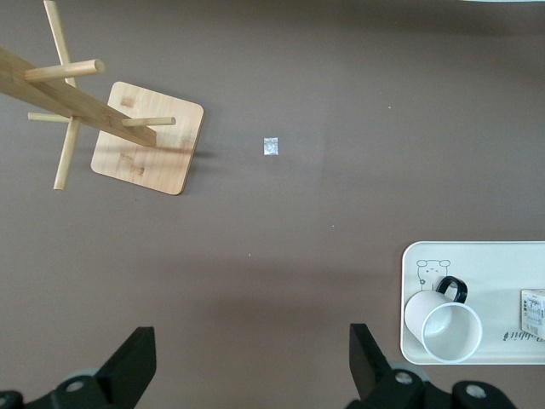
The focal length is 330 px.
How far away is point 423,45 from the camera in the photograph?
1.849ft

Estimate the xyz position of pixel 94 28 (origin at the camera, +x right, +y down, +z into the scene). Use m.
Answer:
(-0.310, -0.308, 0.561)

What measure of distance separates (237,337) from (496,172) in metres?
0.541

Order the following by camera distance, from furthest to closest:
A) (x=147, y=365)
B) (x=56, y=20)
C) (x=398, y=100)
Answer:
(x=398, y=100)
(x=56, y=20)
(x=147, y=365)

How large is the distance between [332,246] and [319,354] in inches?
7.65

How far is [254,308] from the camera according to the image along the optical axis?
0.579 m

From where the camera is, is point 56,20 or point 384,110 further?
point 384,110

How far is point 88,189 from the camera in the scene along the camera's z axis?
57.2 centimetres

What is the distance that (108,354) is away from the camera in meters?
0.581

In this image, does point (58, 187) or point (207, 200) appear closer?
point (58, 187)

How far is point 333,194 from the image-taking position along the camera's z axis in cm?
57.4

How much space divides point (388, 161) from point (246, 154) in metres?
0.247

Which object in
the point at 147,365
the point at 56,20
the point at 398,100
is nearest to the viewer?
the point at 147,365

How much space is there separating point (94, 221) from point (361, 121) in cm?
49.5

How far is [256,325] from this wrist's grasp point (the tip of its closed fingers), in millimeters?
441

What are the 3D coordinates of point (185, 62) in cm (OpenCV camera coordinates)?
(-15.5, -25.0, 56.3)

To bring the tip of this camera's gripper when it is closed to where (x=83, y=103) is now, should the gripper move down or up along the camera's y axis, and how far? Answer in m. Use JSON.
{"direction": "up", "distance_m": 0.172}

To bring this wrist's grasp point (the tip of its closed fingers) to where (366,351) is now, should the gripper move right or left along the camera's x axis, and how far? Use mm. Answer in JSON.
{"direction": "right", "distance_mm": 45}

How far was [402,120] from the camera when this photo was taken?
0.569m

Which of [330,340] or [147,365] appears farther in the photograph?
[330,340]

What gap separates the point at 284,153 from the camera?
571 millimetres

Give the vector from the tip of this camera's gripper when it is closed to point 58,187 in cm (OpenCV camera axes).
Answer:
(-20.5, -8.3, 16.0)

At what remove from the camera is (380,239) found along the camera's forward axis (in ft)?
1.893

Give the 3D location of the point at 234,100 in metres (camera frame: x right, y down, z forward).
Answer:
(-0.070, -0.184, 0.567)

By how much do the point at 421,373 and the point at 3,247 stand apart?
77.1 cm

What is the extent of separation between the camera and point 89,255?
575mm

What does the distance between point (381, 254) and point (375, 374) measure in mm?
490
